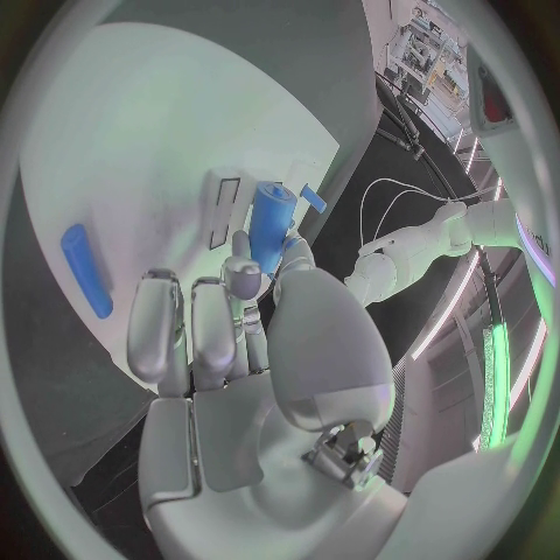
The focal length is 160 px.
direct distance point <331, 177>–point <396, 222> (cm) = 45.0
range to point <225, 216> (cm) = 12.7
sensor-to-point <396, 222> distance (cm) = 56.5
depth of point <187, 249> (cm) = 12.2
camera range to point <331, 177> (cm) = 35.5
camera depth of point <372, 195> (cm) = 58.3
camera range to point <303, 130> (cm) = 15.1
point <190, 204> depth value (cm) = 10.0
